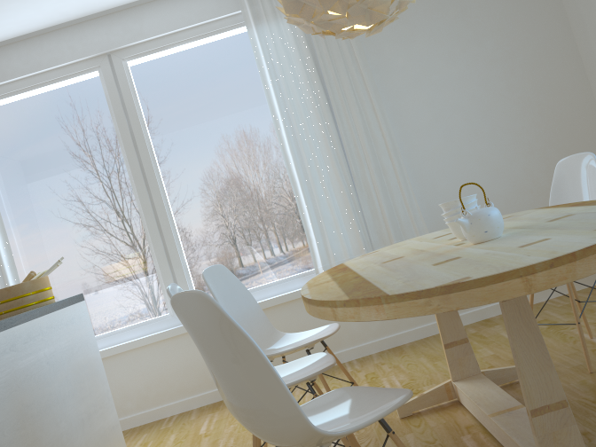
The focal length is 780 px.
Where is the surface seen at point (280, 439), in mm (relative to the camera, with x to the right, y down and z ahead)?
(-43, 528, 1965)

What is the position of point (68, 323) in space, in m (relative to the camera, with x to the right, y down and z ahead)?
(-1.11, 0.48, 3.83)

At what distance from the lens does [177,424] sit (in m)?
4.92

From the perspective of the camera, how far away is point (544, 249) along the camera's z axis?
206cm

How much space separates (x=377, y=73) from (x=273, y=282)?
1580 millimetres

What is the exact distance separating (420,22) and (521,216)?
2367 millimetres

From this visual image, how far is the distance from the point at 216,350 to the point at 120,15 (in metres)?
3.85

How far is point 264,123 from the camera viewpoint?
5.35 meters

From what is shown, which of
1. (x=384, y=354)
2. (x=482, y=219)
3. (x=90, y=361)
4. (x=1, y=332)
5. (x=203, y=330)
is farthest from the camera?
(x=384, y=354)

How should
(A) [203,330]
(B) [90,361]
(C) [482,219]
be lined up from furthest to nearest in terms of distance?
(B) [90,361], (C) [482,219], (A) [203,330]

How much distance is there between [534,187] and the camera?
5283mm

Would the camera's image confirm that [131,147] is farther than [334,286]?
Yes

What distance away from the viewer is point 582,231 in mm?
2207

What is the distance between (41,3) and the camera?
4680 millimetres

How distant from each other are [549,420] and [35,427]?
189cm

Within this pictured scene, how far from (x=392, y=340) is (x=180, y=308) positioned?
3.41 m

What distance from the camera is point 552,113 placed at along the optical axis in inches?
208

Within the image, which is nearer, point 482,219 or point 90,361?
point 482,219

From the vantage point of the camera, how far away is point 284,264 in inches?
211

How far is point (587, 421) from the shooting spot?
9.42 ft

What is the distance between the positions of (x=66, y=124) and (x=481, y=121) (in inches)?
111

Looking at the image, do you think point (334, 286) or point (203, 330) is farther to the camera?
point (334, 286)

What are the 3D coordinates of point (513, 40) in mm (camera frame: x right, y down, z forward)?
(1464, -1242, 5283)
